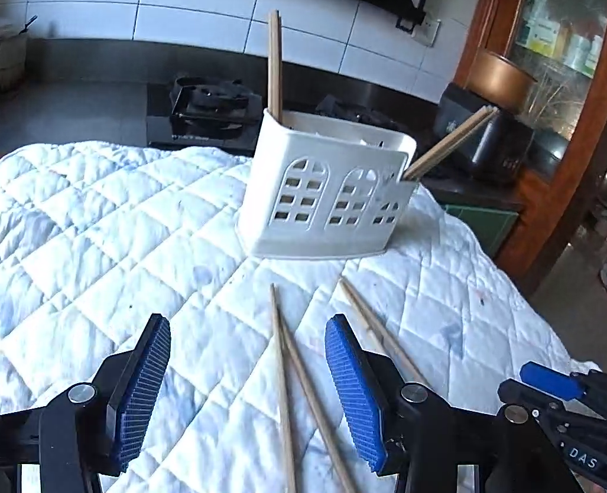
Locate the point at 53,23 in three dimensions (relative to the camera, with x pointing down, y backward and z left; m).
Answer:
(-0.609, -0.673, 0.652)

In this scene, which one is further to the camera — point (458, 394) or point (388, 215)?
point (388, 215)

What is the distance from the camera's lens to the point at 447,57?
121.0 cm

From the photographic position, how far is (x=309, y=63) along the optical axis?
1056mm

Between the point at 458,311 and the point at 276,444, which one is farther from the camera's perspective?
the point at 458,311

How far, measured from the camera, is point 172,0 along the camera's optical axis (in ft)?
2.565

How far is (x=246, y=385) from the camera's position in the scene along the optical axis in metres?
0.258

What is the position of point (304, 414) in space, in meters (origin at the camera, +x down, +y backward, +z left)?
(0.126, -0.253, -0.004)

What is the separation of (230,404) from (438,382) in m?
0.199

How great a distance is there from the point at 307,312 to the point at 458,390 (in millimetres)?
173

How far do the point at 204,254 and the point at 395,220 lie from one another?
0.763 ft

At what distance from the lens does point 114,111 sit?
0.651m

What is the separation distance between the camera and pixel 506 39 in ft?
3.464

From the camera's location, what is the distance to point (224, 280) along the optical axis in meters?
0.341

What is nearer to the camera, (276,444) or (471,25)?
(276,444)

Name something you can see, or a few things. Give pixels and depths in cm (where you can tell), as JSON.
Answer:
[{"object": "wooden cabinet", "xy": [563, 25]}, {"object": "white utensil holder", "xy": [323, 191], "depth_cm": 35.9}, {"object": "gas stove", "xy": [205, 101], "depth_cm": 72.5}, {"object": "quilted white cloth", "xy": [102, 237], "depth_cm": 33.0}]

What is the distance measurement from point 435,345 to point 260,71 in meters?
0.924

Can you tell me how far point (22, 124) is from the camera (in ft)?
1.663
